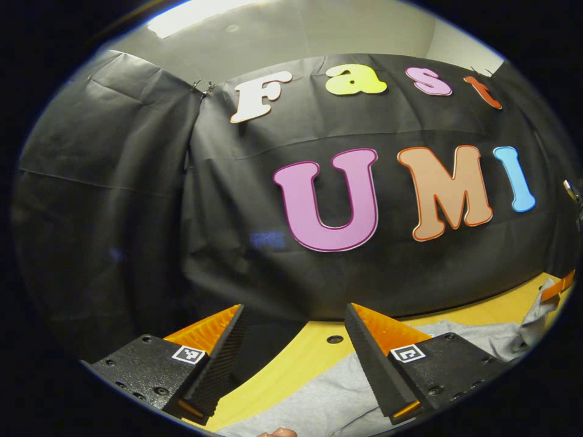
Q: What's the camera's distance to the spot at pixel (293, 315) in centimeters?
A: 63.8 cm.
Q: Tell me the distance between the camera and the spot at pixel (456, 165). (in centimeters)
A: 44.0 cm.
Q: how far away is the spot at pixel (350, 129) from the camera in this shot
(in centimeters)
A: 58.5 cm.
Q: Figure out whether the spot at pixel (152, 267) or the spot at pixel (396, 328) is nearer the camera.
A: The spot at pixel (396, 328).
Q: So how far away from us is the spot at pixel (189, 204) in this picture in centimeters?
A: 69.1 cm.
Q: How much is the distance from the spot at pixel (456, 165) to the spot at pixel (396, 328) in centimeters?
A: 64.9 cm.
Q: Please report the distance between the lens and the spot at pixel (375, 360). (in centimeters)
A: 6.5 cm.
